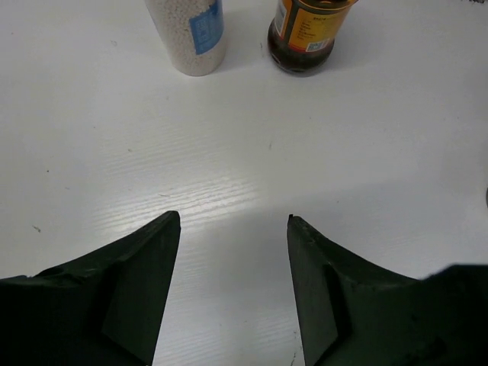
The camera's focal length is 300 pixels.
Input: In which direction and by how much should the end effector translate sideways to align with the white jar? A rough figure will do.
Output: 4 cm left
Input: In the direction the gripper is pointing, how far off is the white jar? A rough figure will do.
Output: 16 cm
